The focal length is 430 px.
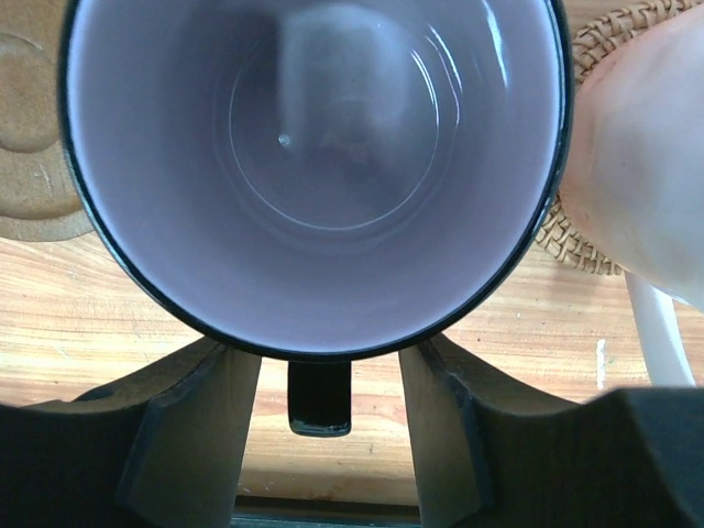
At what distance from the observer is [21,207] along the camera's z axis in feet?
0.54

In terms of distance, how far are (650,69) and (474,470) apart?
10.9 cm

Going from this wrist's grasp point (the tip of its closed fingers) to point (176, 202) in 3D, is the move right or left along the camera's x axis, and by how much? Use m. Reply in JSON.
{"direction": "left", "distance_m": 0.033}

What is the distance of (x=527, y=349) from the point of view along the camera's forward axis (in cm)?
19.4

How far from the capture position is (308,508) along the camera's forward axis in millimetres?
206

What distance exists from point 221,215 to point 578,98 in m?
0.13

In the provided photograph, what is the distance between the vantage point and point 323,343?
88 mm

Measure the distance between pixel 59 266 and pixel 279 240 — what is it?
0.12 meters

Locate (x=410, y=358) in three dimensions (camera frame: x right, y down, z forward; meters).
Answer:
(0.018, 0.028, 0.124)

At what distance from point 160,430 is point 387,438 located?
162 mm

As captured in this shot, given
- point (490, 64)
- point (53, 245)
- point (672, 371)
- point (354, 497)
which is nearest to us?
point (490, 64)

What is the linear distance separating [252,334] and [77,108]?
51 millimetres

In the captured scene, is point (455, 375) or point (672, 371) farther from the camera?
point (672, 371)

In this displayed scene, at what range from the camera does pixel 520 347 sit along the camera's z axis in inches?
7.62

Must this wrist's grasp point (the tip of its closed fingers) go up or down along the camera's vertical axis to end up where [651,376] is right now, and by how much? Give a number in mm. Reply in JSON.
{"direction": "down", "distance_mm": 19}

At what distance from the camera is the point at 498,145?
9.1 cm

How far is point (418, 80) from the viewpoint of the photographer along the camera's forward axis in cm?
14.3

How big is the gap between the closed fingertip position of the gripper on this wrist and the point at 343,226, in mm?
32

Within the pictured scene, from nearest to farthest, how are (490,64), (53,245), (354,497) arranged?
1. (490,64)
2. (53,245)
3. (354,497)

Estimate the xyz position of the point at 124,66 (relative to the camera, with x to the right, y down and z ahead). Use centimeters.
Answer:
(-4.2, -3.7, 8.0)

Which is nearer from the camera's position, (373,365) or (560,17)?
(560,17)

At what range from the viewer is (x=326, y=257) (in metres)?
0.12

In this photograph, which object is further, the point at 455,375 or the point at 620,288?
the point at 620,288

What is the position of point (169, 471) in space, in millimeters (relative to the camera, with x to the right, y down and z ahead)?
(-30, 36, 72)

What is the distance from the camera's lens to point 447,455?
3.19 inches

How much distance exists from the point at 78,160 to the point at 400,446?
19.0 centimetres

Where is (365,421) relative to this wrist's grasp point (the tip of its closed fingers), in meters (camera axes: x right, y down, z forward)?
(0.015, 0.058, 0.058)
